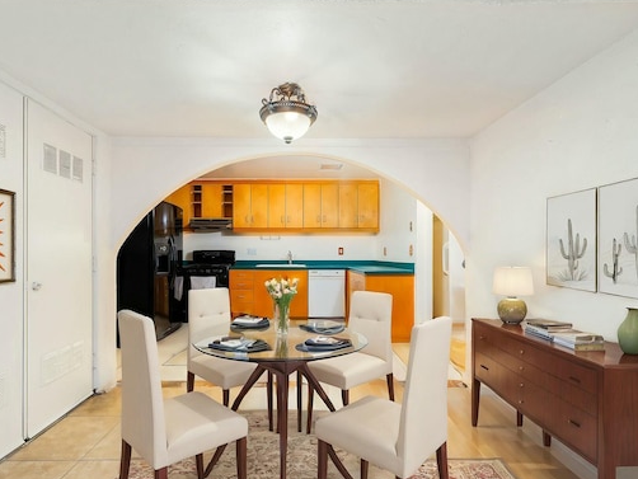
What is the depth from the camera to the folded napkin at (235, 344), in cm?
221.5
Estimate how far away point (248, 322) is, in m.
2.805
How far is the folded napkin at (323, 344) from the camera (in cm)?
221.3
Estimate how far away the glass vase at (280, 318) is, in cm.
249.0
